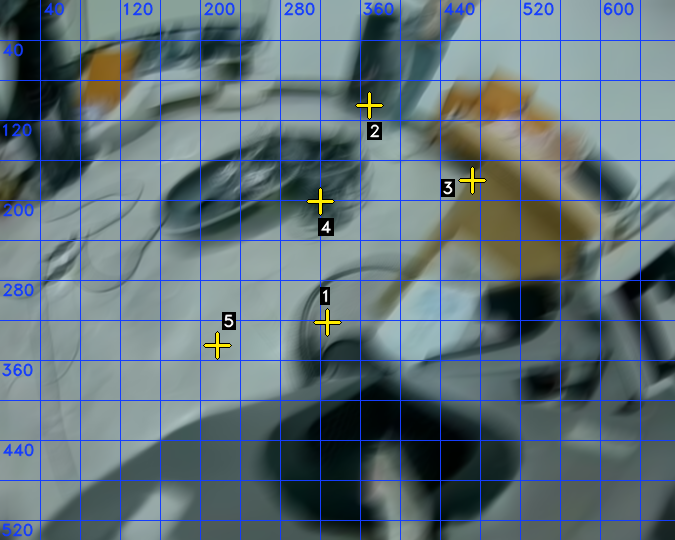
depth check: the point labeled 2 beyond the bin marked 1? Yes.
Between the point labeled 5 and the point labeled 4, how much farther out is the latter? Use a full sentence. The depth gap between the point labeled 5 and the farther point labeled 4 is 30.8 cm.
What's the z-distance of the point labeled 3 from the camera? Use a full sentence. In camera coordinates, the point labeled 3 has a depth of 22.4 cm.
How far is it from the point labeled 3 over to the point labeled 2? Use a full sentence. From the point labeled 3 to the point labeled 2 it is 225.5 cm.
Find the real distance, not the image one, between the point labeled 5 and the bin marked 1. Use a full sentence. The actual distance between the point labeled 5 and the bin marked 1 is close to 26.5 cm.
